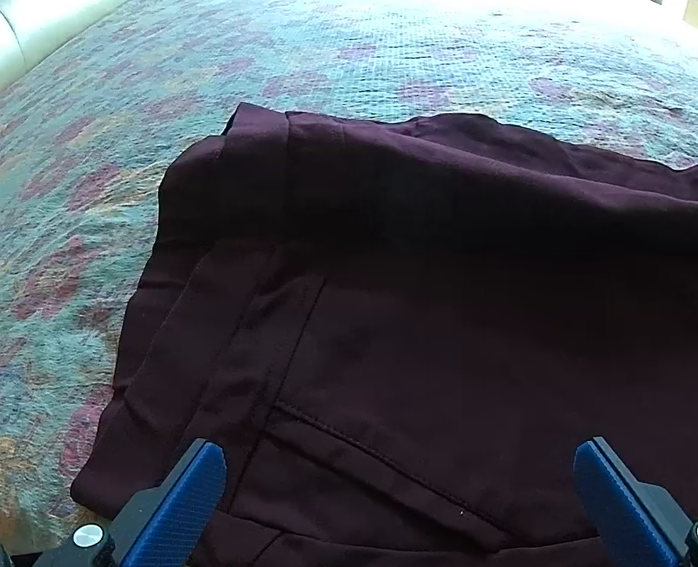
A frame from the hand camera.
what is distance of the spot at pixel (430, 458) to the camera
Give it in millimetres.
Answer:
154 millimetres
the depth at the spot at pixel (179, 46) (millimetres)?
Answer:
624 millimetres
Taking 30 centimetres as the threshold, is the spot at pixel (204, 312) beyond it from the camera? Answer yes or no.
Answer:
no
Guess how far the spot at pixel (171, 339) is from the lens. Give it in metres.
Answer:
0.196 metres
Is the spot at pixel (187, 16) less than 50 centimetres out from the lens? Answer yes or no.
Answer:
no
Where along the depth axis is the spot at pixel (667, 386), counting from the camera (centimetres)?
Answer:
16.4 centimetres
